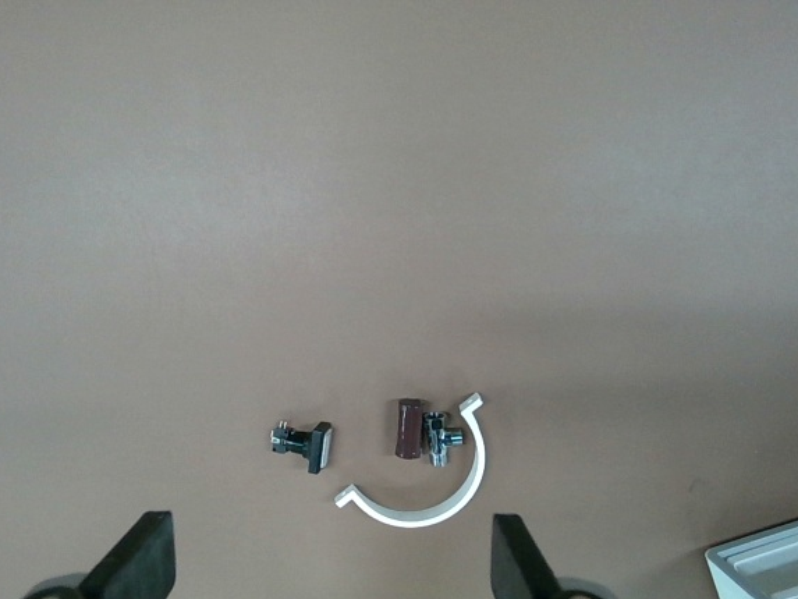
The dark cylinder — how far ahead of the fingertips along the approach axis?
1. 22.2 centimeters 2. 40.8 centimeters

2

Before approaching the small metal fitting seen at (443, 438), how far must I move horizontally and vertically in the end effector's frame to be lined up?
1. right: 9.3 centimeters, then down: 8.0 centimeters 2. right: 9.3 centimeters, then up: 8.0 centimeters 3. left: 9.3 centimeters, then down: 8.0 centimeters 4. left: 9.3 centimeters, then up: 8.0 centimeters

1

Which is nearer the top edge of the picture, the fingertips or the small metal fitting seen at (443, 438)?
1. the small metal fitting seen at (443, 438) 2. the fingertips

1

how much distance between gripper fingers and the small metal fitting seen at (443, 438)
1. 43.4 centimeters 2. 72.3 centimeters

1

